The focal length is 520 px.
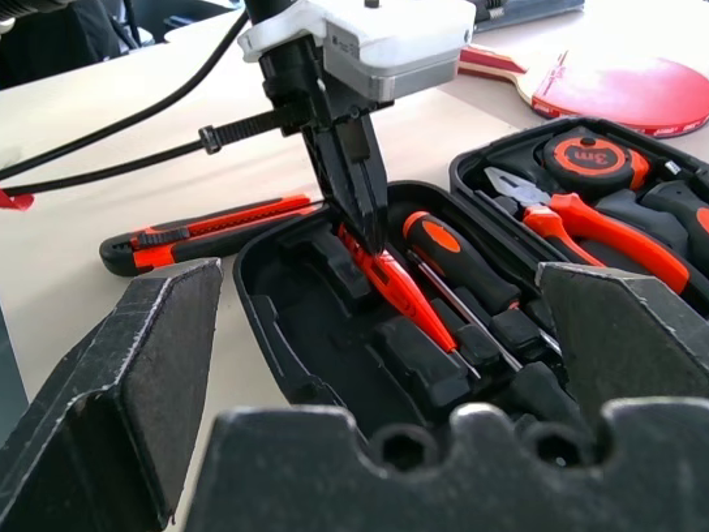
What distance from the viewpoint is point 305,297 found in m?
0.27

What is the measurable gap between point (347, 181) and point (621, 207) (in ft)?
0.51

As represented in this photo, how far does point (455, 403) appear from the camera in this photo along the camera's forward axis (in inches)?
8.45

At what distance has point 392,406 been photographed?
22.3cm

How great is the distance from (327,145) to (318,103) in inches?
0.91

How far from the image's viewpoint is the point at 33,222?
351mm

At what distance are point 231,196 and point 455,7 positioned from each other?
0.757 feet

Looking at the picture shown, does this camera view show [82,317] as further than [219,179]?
No

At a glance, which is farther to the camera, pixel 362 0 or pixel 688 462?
pixel 362 0

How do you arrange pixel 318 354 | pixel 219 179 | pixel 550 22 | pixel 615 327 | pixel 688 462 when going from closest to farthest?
pixel 688 462 < pixel 615 327 < pixel 318 354 < pixel 219 179 < pixel 550 22

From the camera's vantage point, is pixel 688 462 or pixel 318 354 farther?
pixel 318 354

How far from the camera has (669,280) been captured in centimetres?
25.0

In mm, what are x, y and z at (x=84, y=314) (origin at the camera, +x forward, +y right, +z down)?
(287, -151, 27)

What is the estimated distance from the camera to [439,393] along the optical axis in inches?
8.51

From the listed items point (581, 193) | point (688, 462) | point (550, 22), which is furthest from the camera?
point (550, 22)

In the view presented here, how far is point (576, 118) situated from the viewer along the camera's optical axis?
355 millimetres

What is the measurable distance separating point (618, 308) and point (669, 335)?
11mm

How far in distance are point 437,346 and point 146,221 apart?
8.58 inches

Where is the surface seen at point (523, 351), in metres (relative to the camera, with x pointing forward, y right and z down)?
(0.227, 0.073, 0.037)

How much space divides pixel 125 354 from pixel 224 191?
31.3 cm

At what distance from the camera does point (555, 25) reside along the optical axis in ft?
1.80

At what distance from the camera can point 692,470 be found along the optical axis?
4.8 cm

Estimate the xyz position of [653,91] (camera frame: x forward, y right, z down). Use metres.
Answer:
(0.413, 0.238, -0.139)
